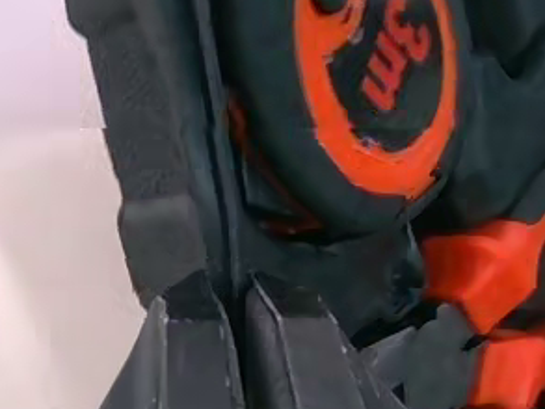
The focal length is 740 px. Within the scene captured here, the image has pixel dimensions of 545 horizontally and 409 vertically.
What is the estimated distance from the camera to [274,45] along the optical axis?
0.09m

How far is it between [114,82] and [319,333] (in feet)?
0.13

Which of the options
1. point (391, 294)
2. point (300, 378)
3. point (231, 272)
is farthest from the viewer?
point (391, 294)

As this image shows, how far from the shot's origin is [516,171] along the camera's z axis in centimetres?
13.2

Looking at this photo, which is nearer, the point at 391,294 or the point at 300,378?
the point at 300,378

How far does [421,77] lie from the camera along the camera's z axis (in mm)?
112

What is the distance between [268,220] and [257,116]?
0.045ft

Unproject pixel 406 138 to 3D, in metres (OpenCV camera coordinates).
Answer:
(0.019, -0.009, 0.110)

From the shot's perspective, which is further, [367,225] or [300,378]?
[367,225]

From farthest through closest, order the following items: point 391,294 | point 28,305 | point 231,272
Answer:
point 28,305
point 391,294
point 231,272

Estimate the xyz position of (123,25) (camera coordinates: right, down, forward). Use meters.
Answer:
(-0.017, -0.020, 0.084)

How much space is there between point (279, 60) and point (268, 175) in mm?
14

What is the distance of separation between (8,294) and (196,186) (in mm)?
118

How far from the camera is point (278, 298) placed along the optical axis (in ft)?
0.26

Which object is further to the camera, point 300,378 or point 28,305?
point 28,305

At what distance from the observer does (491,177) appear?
0.13 m

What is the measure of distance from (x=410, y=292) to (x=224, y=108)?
4.6 cm

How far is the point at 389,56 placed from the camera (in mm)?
107

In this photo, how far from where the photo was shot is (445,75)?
4.58 inches

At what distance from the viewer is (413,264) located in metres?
0.12

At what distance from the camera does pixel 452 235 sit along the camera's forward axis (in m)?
0.13

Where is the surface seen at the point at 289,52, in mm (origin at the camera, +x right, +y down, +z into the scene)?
(2, -18, 92)

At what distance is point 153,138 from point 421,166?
4.4 centimetres
